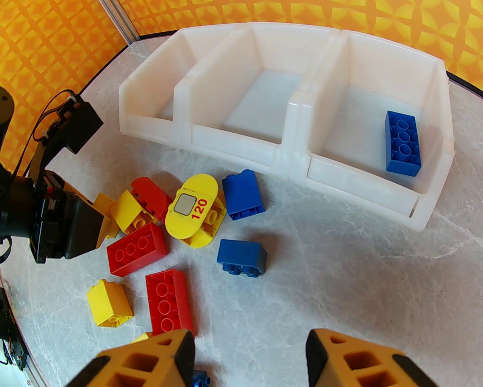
Is the yellow lego @ x=111, y=311 lost if only the left half of the frame is kept? no
Would tapping the yellow lego @ x=111, y=311 from the left move it closer to the middle of the image? yes
Relative to the gripper in the camera image, which side does the blue brick @ x=403, y=156 occupy, right or left? right
Coming at the red lego @ x=141, y=248 from the side opposite the blue brick @ x=403, y=156: is that the right or left in the camera image? left
